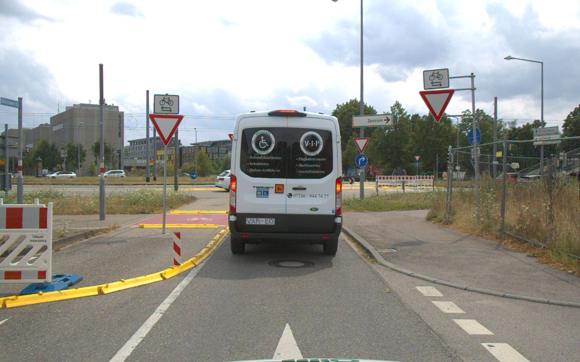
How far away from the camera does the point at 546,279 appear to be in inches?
269

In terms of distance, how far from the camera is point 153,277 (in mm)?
6725

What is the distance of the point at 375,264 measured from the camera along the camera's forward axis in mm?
8280

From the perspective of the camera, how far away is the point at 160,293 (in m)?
6.87

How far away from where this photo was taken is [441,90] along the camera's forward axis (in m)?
11.7

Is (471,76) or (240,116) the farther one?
(471,76)

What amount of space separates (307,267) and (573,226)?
4.54 m

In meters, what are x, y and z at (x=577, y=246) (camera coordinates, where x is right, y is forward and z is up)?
(4.48, 7.74, -1.03)

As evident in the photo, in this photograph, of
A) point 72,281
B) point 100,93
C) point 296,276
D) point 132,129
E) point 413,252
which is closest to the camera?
point 72,281

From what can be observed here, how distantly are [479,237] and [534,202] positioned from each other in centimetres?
150

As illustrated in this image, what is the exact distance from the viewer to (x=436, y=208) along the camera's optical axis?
14768 millimetres

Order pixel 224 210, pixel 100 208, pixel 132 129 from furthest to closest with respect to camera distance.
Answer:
1. pixel 224 210
2. pixel 100 208
3. pixel 132 129

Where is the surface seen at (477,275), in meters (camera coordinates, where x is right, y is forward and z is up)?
(2.69, 7.19, -1.37)

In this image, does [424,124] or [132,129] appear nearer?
[132,129]

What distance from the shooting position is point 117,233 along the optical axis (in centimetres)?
1183

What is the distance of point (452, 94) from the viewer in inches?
455

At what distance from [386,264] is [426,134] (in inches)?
2872

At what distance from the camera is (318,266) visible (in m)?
7.94

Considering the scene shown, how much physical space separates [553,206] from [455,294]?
345 centimetres

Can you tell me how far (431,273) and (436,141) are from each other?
234 ft

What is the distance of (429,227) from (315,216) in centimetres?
550

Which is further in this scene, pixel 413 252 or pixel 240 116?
pixel 413 252

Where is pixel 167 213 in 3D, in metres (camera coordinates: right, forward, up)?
(-4.59, 17.54, -1.20)
